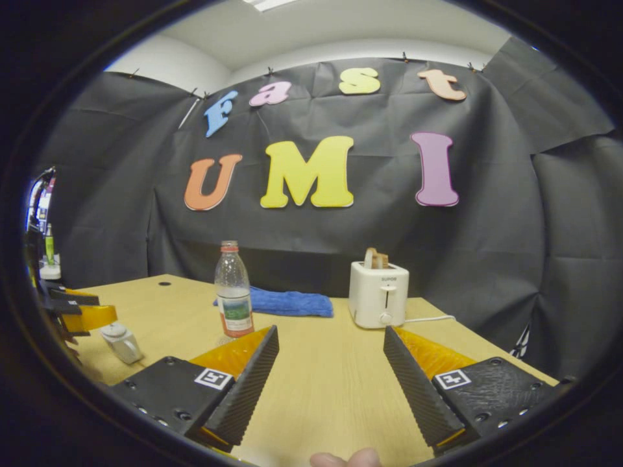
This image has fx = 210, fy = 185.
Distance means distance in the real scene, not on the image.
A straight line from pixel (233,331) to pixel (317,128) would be 83 cm long.
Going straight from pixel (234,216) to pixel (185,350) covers 64 cm.
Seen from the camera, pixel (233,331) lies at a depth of 33 cm.
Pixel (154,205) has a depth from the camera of 90 cm.
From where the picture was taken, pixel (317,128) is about 78 cm away.
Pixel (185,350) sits 28 cm from the camera.
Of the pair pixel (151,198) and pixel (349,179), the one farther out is pixel (151,198).
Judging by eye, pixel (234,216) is 83 cm from the camera.
